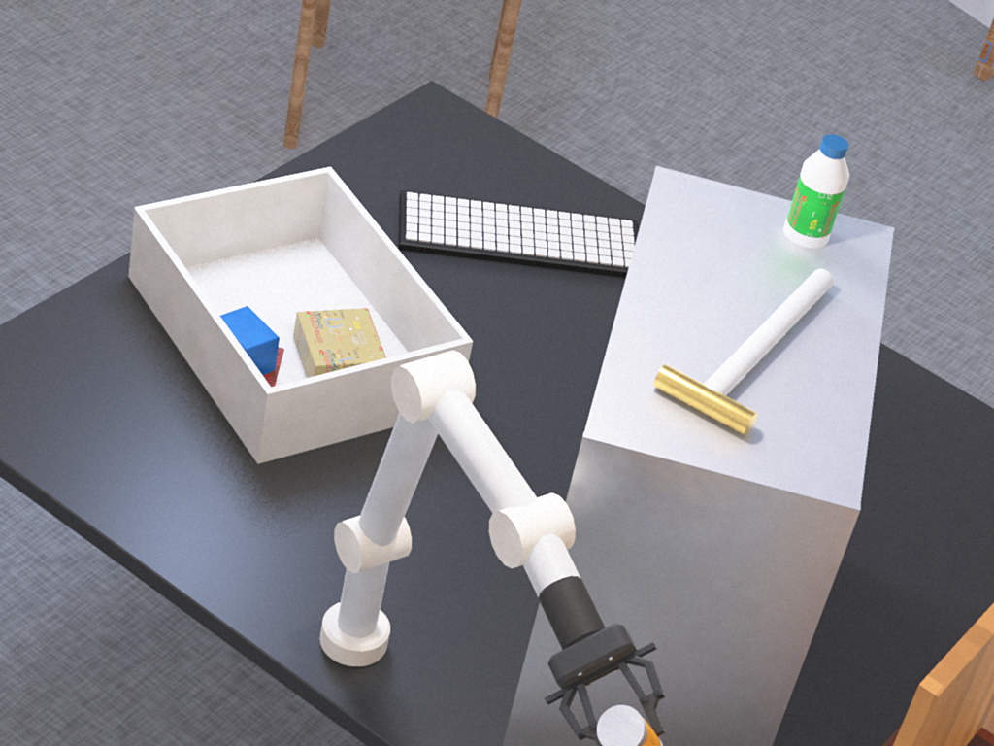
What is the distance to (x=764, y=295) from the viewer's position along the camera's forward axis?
2.598 metres

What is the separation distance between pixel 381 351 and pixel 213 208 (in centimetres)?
32.1

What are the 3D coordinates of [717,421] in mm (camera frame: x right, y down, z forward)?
(228, 50, 2415)

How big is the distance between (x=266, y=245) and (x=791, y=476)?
1159mm

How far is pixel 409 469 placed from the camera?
2.525 meters

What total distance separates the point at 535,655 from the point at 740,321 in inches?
16.96

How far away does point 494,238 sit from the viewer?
11.148 ft

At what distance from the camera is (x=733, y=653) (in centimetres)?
251.0

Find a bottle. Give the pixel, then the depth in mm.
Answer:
(818,194), 2634 mm

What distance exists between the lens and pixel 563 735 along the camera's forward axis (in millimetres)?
2643

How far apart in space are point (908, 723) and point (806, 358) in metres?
0.516

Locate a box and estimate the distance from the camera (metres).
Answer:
(336,340), 3.114 metres

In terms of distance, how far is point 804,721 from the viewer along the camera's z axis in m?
2.802

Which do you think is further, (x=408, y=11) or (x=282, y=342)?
(x=408, y=11)

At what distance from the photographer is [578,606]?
233.7cm

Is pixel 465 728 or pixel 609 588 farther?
pixel 465 728

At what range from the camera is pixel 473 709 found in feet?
8.946

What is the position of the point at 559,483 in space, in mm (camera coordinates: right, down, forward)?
(82, 144, 3048)

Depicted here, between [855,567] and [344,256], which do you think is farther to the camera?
[344,256]
